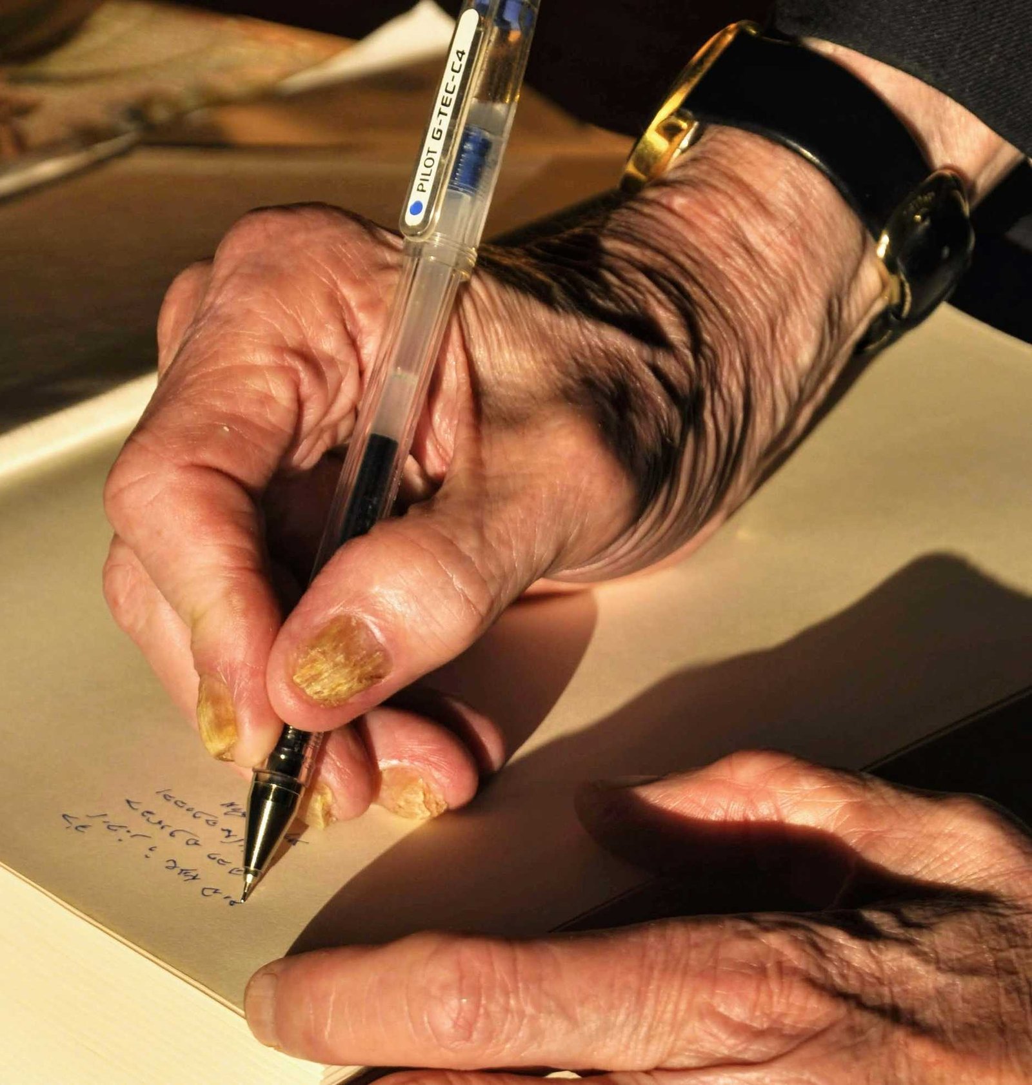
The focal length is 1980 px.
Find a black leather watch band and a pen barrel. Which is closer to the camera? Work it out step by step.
Black leather watch band: pixel (834, 150), depth ≈ 33.8 cm
Pen barrel: pixel (394, 392), depth ≈ 28.3 cm
Comparison: 28.3 < 33.8
Closer to the camera: pen barrel
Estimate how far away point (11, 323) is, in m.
0.37
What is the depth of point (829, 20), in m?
0.34
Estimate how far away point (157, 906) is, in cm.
26.0
